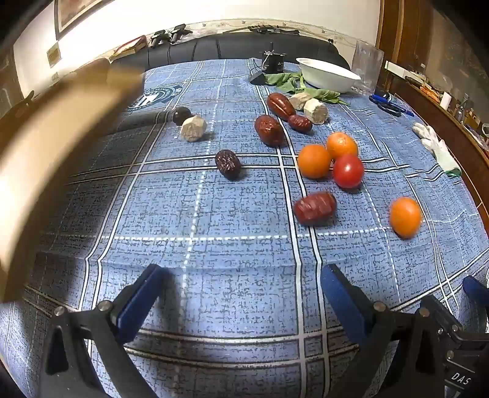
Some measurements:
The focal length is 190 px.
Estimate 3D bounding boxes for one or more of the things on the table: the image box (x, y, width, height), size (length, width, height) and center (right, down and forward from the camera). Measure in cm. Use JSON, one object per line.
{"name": "dark brown dried date", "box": [293, 191, 44, 35], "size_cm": [2.9, 1.8, 1.7], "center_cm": [4.9, 0.9, 12.5]}

